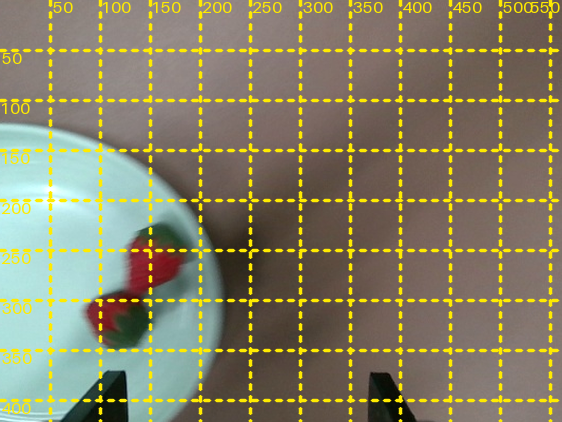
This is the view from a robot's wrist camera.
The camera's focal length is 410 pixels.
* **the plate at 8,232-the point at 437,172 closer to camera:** the plate at 8,232
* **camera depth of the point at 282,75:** 9.3 inches
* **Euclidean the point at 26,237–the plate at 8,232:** 0.4 inches
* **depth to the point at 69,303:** 9.2 inches
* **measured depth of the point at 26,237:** 8.7 inches
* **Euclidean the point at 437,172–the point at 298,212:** 3.8 inches
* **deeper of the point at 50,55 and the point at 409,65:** the point at 409,65
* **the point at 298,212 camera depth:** 10.0 inches
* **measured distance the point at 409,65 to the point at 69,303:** 9.7 inches
